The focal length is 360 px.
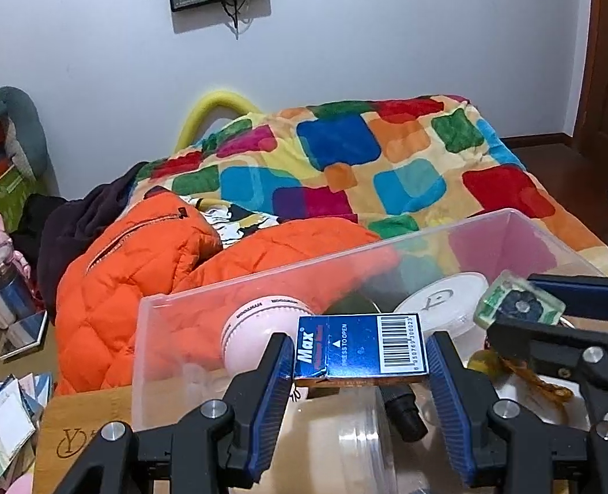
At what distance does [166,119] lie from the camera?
4.740 feet

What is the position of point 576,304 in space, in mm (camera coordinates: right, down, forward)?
(112, 24, 114)

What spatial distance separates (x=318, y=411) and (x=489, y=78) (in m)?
2.027

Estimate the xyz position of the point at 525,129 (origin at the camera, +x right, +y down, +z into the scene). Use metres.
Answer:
(1.376, -0.768, 1.842)

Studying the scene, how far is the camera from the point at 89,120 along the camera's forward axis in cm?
133.8

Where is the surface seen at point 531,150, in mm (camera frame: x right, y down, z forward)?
(1414, -632, 1849)

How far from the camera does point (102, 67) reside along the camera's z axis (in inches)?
48.07

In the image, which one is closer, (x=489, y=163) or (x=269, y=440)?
(x=269, y=440)

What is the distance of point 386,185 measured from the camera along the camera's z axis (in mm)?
656

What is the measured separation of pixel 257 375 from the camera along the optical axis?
0.095 metres

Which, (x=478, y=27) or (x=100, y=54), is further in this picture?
(x=478, y=27)

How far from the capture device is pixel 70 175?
1449 mm

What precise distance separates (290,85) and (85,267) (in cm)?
135.3

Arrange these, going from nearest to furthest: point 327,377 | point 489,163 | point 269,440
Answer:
point 269,440
point 327,377
point 489,163

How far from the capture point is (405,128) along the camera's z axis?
689 millimetres

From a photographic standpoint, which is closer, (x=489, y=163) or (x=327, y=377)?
(x=327, y=377)

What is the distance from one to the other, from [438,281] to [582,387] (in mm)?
145

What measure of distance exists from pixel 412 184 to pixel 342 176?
140 millimetres

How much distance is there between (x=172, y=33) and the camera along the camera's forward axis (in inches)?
48.11

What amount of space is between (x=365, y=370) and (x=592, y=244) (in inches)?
21.62

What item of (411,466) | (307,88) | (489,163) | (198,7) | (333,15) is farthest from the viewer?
(307,88)

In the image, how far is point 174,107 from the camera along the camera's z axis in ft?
4.671

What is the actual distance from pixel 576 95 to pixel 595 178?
62.6cm
